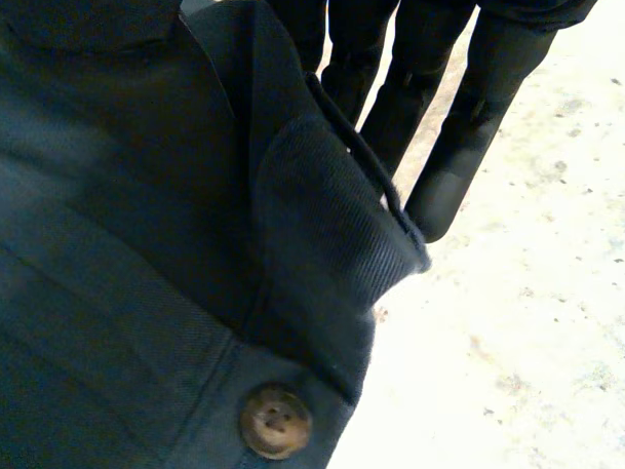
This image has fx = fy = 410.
Question: Let me know the depth of the spot at (393, 451).
A: 53.6cm
B: 106.1cm
C: 209.9cm
Answer: A

Question: Checking: how far is the spot at (548, 301) from my camera right now?
A: 36.8cm
B: 55.9cm
C: 24.3cm
D: 16.0cm
Answer: B

Question: Does the gap between the lens and the spot at (508, 359) exceed 100cm?
A: Yes
B: No
Answer: B

Question: State how much farther from the camera the spot at (416, 377) is than the spot at (601, 46).
A: 18.4cm
B: 10.8cm
Answer: B

Question: What's the range from the camera to the spot at (552, 327)?
A: 55.8cm
B: 108.1cm
Answer: A

Question: At what distance from the camera does the spot at (429, 315) appear?
A: 62.4cm
B: 23.7cm
C: 38.5cm
D: 101.3cm
Answer: A

